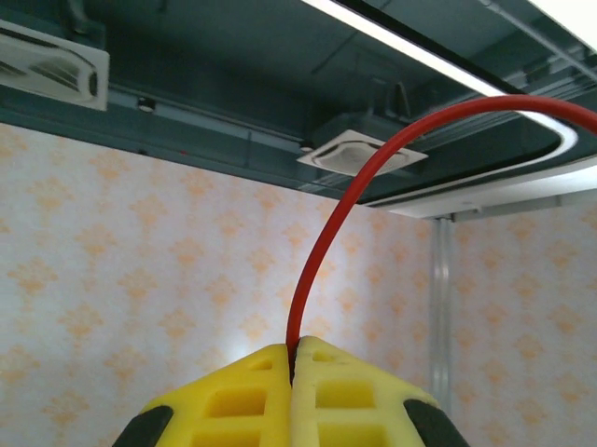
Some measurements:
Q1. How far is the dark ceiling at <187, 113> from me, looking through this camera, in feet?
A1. Seen from the camera, the dark ceiling at <187, 113> lies at a depth of 10.9 ft.

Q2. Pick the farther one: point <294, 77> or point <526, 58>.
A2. Of point <294, 77> and point <526, 58>, the one sitting further away is point <294, 77>.

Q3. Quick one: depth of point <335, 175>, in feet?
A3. The z-distance from the camera to point <335, 175> is 13.6 ft.

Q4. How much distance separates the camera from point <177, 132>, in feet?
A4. From where the picture was taken, point <177, 132> is about 11.3 ft away.

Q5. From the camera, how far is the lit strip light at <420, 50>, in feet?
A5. The lit strip light at <420, 50> lies at roughly 6.1 ft from the camera.

